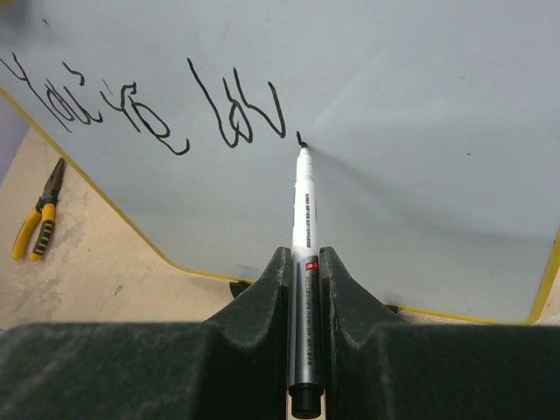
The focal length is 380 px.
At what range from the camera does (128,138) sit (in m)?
0.260

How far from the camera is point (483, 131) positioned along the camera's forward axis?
0.156m

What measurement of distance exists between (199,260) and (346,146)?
0.233 metres

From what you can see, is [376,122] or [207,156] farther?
[207,156]

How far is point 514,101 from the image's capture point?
141 millimetres

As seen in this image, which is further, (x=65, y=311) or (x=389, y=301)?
(x=65, y=311)

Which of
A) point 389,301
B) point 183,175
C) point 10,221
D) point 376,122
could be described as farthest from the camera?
point 10,221

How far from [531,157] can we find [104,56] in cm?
21.6

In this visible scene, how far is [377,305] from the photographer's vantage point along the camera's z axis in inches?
3.51

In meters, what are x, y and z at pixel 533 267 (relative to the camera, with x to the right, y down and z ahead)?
(0.149, 0.034, 0.210)

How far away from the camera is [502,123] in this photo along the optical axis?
150 millimetres

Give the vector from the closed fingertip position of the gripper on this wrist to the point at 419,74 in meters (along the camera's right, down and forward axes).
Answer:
(0.046, -0.082, 0.001)

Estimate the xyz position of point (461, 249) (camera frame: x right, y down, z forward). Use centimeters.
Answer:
(11.0, 2.4, 22.1)

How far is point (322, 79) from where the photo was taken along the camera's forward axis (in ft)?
0.551

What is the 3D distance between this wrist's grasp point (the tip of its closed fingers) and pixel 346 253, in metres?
0.128

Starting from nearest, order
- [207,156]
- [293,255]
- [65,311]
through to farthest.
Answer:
[293,255] < [207,156] < [65,311]

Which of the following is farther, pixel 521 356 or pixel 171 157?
pixel 171 157

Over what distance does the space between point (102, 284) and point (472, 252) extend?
1.438 ft

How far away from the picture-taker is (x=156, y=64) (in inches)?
7.82

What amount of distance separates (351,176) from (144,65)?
0.403 feet

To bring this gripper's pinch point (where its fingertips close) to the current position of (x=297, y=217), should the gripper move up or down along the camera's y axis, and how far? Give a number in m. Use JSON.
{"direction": "up", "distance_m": 0.025}

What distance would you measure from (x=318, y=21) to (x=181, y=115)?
103mm

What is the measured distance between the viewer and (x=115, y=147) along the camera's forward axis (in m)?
0.274

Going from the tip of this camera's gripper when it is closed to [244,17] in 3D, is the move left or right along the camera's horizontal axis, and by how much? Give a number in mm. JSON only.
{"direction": "left", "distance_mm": 25}

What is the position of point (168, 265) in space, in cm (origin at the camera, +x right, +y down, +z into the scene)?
(-13.0, 6.6, 45.7)

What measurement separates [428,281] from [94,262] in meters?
0.426

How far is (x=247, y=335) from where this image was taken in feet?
0.230
